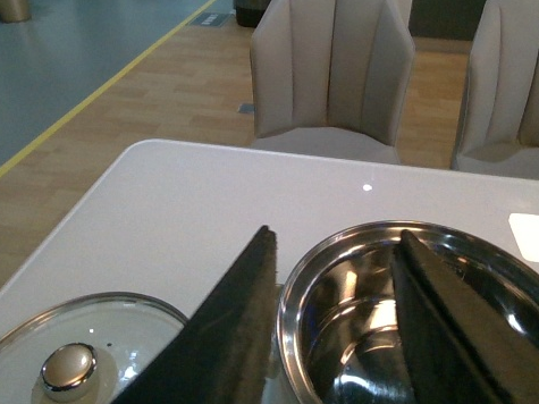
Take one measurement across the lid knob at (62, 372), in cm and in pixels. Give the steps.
Physical size ≈ 4.2 cm
Opposite edges: (41, 372), (93, 372)
Size in pixels = 93 − 41 = 52 px
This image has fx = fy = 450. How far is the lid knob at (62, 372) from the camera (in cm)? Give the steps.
Depth = focal length × physical size / size in pixels = 450 × 4.2 / 52 = 36.3 cm
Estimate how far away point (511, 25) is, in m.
1.271
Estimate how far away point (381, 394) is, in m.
0.404
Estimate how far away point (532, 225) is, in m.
0.672
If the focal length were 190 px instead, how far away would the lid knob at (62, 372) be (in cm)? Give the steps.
Depth = focal length × physical size / size in pixels = 190 × 4.2 / 52 = 15.3 cm
